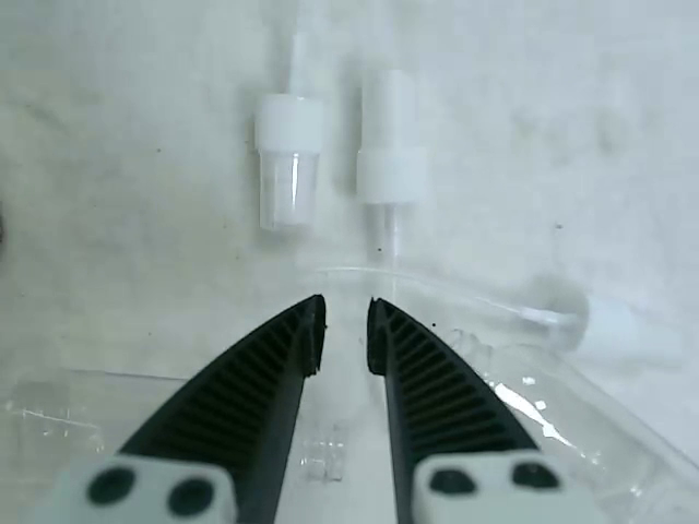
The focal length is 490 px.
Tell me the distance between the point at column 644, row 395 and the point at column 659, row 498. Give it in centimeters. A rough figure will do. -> about 4 centimeters
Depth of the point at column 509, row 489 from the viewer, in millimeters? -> about 74 millimeters
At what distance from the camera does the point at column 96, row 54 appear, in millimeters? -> about 161 millimeters
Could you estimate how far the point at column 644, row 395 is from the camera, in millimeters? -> about 179 millimeters
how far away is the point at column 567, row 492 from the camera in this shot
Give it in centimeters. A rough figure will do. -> about 7 centimeters
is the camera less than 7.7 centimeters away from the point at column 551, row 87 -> no
